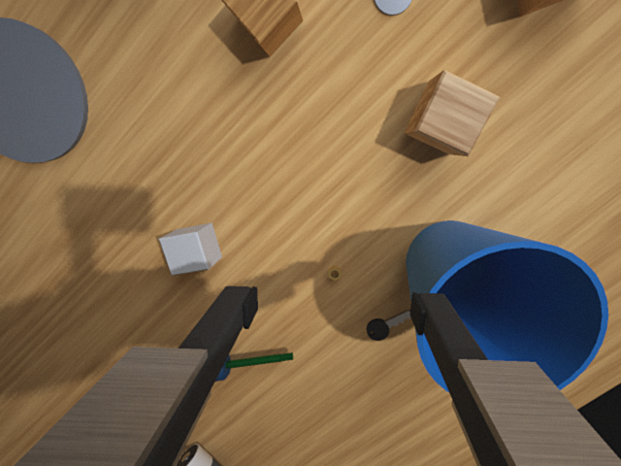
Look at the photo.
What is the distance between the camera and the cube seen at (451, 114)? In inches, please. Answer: Roughly 7.1 in from the viewpoint.
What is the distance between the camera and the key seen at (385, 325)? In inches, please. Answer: Roughly 10.2 in from the viewpoint.
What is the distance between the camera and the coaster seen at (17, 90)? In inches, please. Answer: Roughly 9.3 in from the viewpoint.
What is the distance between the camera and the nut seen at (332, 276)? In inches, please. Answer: Roughly 9.9 in from the viewpoint.
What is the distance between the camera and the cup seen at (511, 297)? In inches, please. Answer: Roughly 8.0 in from the viewpoint.
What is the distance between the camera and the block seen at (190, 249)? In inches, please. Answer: Roughly 9.0 in from the viewpoint.
